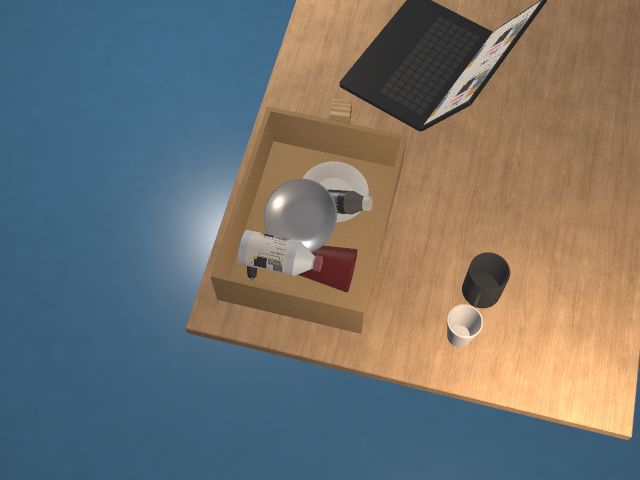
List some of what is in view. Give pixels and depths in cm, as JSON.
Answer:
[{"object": "cube", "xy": [340, 110], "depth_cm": 188.6}, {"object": "cup", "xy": [334, 267], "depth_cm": 167.9}]

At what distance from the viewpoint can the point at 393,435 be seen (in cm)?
254.8

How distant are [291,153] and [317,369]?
953mm

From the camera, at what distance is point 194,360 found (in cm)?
265.0

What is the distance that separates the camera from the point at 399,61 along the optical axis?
198.3 cm

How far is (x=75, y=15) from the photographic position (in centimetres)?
323.5

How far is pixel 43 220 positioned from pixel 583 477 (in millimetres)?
1883

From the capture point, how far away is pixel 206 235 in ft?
9.301

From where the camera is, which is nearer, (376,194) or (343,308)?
(343,308)

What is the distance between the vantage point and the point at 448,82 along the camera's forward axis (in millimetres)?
1957

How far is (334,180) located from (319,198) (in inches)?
5.99

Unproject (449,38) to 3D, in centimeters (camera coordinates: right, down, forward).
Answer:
(30.3, -47.2, 201.0)

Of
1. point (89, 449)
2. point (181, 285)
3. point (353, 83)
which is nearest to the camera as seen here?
point (353, 83)

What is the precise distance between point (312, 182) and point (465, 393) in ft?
1.661

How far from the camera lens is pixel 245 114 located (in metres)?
3.040

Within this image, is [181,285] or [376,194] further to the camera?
[181,285]

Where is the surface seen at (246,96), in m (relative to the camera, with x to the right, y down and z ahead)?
(-0.263, -0.513, 3.074)

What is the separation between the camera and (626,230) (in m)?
1.807
